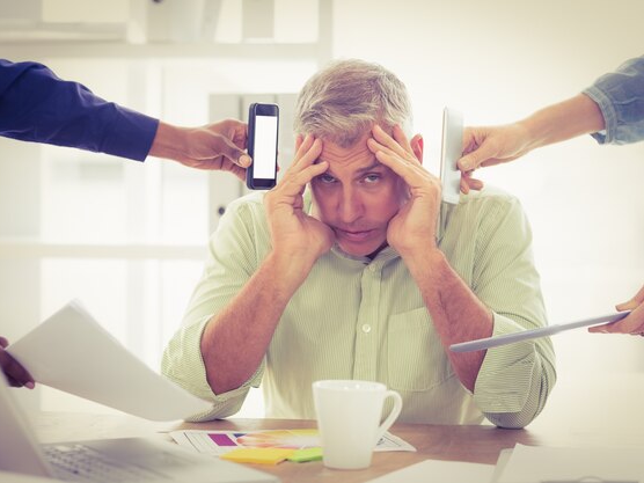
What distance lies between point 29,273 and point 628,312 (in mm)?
2453

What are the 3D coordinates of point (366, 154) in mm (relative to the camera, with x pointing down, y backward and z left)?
(-165, -1614, -85)

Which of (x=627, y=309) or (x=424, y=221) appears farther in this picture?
(x=424, y=221)

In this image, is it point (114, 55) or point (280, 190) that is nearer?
point (280, 190)

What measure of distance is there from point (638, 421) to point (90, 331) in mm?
2324

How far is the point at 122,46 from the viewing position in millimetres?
2943

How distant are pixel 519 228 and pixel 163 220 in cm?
166

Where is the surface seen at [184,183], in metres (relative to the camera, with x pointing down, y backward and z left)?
(-0.21, -3.01, 0.49)

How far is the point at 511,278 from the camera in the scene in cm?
162

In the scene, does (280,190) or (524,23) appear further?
(524,23)

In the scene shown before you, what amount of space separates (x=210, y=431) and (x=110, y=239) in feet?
6.30

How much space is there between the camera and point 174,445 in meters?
1.07

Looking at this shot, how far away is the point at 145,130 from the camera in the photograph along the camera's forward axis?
75.2 inches

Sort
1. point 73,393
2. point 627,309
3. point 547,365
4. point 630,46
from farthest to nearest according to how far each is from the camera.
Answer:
1. point 630,46
2. point 547,365
3. point 627,309
4. point 73,393

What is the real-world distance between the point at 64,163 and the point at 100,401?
7.33ft

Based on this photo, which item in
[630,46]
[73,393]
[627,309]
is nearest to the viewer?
[73,393]

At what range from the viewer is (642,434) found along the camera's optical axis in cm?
131

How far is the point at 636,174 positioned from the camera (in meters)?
2.75

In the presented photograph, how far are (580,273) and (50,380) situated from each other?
7.03ft

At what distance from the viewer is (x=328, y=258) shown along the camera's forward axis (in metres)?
1.71

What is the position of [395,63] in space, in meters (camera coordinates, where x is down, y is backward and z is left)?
(-0.61, -2.88, -0.25)

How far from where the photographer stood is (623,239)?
2.78 m

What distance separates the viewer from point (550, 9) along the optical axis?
281cm
